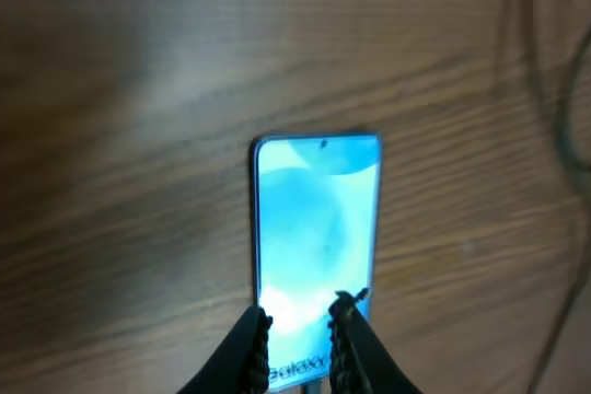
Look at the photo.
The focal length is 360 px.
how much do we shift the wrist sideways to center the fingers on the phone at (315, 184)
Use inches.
Looks like 0.6 inches to the right.
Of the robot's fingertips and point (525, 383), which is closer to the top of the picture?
The robot's fingertips are closer to the top edge than point (525, 383).
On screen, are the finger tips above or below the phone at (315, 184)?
In the picture, the finger tips are below the phone at (315, 184).
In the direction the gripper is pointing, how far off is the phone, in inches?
The phone: 4.1 inches.
